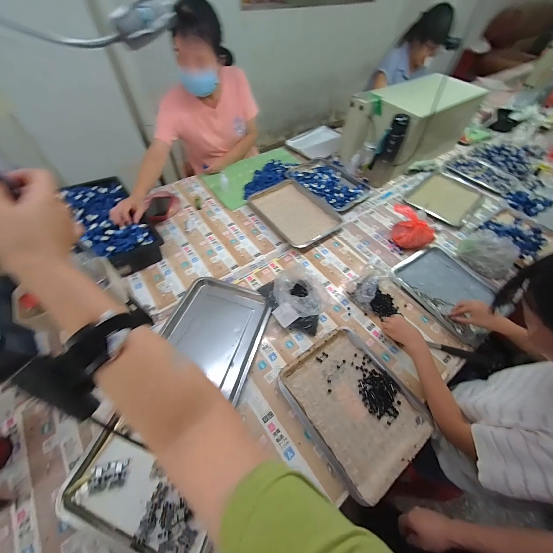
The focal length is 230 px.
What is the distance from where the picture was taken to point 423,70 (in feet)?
4.56

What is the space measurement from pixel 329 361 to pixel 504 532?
383 millimetres

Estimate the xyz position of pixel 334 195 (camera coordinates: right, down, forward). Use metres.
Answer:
(0.246, -0.346, 0.992)

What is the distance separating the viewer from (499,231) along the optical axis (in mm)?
896

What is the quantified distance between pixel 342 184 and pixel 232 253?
22.41 inches

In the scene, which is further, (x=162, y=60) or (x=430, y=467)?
(x=162, y=60)

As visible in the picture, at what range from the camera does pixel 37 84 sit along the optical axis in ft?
3.38

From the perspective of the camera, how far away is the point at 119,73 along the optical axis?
126.0cm

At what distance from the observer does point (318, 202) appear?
0.97 metres

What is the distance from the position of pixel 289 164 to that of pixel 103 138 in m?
1.12

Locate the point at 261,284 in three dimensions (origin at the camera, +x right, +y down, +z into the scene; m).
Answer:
(-0.051, 0.026, 0.764)

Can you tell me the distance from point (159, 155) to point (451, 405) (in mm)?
1170

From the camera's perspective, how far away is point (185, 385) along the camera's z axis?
8.30 inches

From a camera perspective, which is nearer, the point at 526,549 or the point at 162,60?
the point at 526,549

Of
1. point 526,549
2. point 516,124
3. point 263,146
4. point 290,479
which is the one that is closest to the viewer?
point 290,479

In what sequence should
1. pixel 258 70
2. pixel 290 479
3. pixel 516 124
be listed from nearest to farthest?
pixel 290 479, pixel 516 124, pixel 258 70

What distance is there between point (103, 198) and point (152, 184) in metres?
0.17

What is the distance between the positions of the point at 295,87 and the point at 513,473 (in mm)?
2613

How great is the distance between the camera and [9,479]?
46.4cm

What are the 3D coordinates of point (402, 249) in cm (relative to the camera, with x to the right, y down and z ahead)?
(46.0, -9.7, 84.8)

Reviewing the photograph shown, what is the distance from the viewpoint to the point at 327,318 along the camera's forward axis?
2.289 ft

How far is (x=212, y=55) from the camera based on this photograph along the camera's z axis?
0.78m

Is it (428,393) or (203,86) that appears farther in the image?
(203,86)
